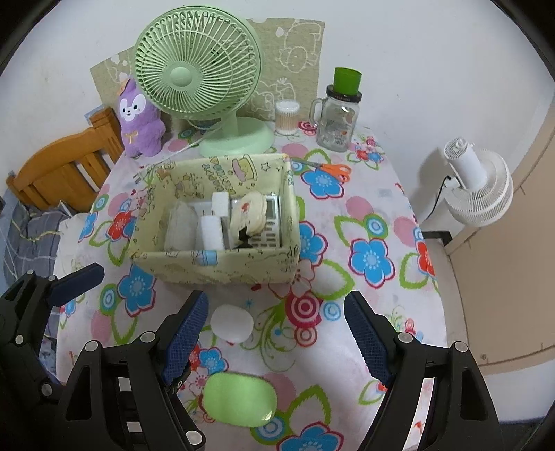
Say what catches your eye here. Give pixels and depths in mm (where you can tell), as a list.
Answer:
- glass jar mug [342,118]
- wooden chair [66,163]
- white rounded case [231,323]: 248 mm
- cotton swab jar [287,117]: 425 mm
- green desk fan [198,69]: 208 mm
- green oval case [239,399]: 204 mm

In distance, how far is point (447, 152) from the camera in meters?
0.441

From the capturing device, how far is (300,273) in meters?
0.298

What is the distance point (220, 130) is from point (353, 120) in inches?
11.57

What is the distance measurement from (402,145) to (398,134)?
52 mm

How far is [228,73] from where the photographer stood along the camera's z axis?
0.222 m

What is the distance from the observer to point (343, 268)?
0.300 m

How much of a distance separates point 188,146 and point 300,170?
10.74 inches

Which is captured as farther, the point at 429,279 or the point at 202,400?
the point at 429,279

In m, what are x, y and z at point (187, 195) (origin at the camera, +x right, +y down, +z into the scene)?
(-0.147, -0.071, 0.330)

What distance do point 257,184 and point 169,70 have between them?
0.749 ft

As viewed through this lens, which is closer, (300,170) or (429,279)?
(429,279)

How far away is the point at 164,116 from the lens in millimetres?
460

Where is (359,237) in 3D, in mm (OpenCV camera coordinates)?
(136, 0, 327)

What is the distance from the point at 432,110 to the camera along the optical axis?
43.1 centimetres

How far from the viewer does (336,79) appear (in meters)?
0.308

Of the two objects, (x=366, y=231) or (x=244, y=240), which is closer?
(x=244, y=240)

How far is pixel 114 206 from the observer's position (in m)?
0.367
